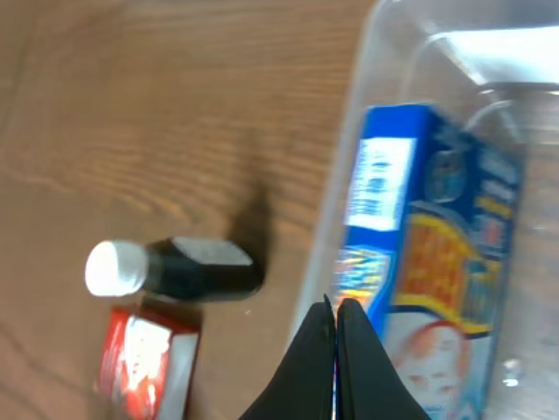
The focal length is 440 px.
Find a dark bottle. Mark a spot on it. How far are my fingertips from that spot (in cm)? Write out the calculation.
Where the fingertips would meet: at (333, 335), depth ≈ 9.5 cm
Dark bottle: at (183, 268), depth ≈ 26.8 cm
Ahead = object depth - fingertip depth = 26.8 - 9.5 = 17.3 cm
Right of the fingertips ≈ -9.2 cm
Down from the fingertips ≈ 2.3 cm
Total distance = √(ahead² + right² + down²) = √(17.3² + (-9.2)² + 2.3²) = 19.7 cm
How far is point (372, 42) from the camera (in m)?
0.205
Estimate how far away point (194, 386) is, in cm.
33.9
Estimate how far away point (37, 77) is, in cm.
64.0
